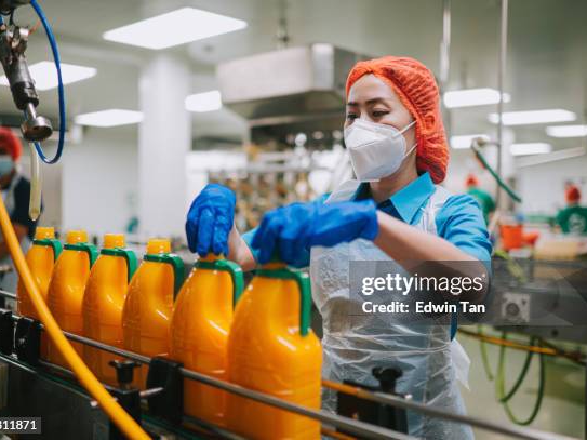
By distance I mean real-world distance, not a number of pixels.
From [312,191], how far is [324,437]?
9.60 ft

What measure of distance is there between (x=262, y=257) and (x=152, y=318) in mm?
256

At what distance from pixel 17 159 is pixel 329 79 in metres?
1.73

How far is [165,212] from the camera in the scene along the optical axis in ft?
15.2

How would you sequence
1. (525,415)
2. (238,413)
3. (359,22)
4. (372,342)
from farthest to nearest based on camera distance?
(359,22), (525,415), (372,342), (238,413)

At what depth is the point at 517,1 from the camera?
12.4 ft

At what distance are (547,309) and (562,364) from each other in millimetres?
2678

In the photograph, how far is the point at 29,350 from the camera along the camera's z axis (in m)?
0.95

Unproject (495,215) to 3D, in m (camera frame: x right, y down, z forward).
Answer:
(0.82, -0.02, 2.15)

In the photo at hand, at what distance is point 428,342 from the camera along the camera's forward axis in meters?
1.01

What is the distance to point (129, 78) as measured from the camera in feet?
20.5

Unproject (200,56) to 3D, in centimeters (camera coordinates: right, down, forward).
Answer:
(-90, -158, 508)

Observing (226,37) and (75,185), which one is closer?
(226,37)

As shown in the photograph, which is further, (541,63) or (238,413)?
(541,63)

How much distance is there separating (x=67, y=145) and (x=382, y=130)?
1034 centimetres

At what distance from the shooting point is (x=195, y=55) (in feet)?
16.5

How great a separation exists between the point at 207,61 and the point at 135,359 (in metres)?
4.90

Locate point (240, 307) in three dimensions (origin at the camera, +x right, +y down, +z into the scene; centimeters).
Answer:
(-7, 11, 68)

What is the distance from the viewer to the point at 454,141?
35.5ft

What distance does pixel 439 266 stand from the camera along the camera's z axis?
2.66 feet

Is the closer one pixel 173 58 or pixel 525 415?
pixel 525 415

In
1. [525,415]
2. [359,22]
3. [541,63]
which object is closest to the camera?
[525,415]

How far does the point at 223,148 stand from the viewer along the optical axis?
1168 cm
